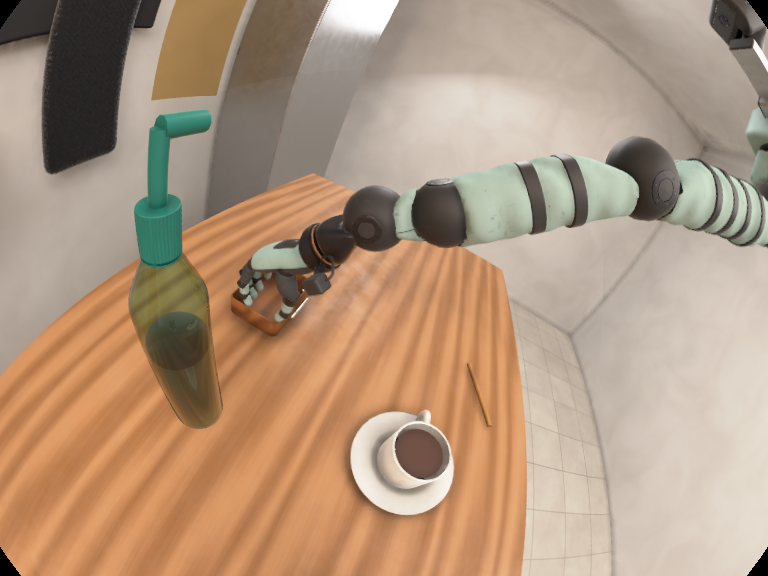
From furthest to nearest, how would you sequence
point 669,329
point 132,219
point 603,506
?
1. point 669,329
2. point 603,506
3. point 132,219

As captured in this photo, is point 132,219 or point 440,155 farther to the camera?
point 440,155

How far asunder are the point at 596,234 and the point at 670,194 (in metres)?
2.555

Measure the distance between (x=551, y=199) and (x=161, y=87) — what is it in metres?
1.340

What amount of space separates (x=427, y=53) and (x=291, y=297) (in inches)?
92.77

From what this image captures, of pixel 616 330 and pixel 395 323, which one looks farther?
pixel 616 330

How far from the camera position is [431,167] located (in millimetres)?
2208

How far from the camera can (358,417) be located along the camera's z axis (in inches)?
15.77

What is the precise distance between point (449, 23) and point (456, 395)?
8.377 feet

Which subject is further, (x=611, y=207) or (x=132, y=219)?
(x=132, y=219)

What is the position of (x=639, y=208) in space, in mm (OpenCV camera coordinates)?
(269, -84, 198)

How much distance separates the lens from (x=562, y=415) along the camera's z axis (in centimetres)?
165.6

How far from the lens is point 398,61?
1.768 metres

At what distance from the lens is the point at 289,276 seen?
358mm

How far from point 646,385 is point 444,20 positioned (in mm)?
3280

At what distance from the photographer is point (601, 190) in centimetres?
19.9

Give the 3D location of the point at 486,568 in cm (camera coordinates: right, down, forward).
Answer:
(15.5, 42.5, 24.8)

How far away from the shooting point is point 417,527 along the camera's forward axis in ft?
0.947

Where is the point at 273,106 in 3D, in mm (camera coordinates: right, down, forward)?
(-499, -820, 1008)

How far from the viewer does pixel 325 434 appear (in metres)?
0.359

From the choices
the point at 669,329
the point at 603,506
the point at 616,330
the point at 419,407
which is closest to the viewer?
the point at 419,407

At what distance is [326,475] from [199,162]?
4.982 feet

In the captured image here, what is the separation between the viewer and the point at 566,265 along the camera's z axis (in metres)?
2.292
